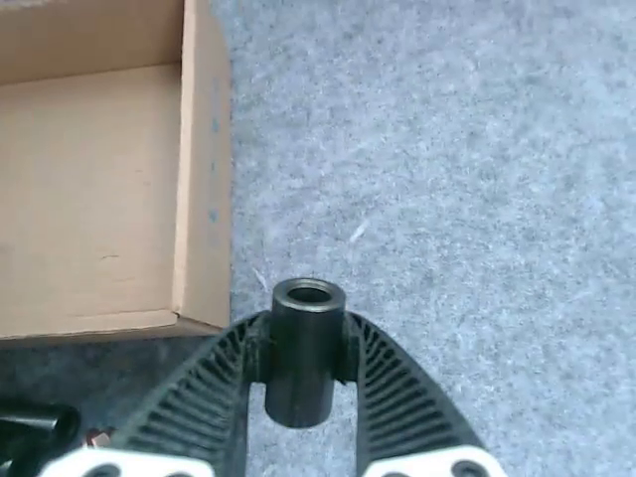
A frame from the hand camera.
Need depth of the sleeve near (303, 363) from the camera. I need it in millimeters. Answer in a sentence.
Its depth is about 115 millimetres.
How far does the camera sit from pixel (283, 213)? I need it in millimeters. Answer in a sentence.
Its depth is about 222 millimetres.
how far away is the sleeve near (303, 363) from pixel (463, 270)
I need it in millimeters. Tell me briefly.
Close to 116 millimetres.
